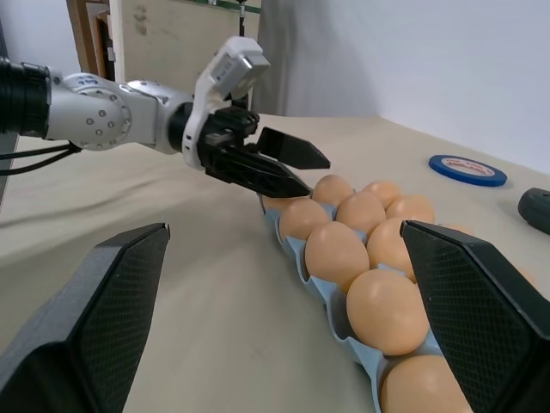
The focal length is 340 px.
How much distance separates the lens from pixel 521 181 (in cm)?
56.9

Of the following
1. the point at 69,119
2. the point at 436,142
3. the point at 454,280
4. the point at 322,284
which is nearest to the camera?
the point at 454,280

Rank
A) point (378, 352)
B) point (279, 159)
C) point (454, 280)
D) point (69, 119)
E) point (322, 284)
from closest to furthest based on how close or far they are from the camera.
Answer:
point (454, 280) → point (378, 352) → point (322, 284) → point (69, 119) → point (279, 159)

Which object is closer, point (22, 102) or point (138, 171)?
point (22, 102)

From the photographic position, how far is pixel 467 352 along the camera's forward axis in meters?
0.071

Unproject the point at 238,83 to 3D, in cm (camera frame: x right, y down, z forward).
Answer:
(-2.5, -9.5, 26.7)

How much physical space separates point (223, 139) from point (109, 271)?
22.5 centimetres

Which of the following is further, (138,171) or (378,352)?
(138,171)

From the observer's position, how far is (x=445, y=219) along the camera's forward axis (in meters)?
0.391

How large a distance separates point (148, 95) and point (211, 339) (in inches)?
8.43

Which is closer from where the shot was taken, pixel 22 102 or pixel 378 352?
pixel 378 352

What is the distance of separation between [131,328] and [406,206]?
0.270 meters

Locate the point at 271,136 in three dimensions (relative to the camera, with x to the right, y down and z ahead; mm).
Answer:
(0, -66, 330)

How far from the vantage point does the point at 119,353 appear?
0.225 feet

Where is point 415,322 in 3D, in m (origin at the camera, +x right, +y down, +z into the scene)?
(0.074, 0.060, 0.172)

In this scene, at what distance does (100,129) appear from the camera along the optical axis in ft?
0.898

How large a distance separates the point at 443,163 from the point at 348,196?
0.378 meters

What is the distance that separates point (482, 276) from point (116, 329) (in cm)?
7.3

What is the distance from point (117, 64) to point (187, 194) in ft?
2.726

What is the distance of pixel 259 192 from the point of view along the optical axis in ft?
0.929

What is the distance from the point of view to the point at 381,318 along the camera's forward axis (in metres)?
0.173

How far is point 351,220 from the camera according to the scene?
276 millimetres

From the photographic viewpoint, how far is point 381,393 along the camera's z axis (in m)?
0.160
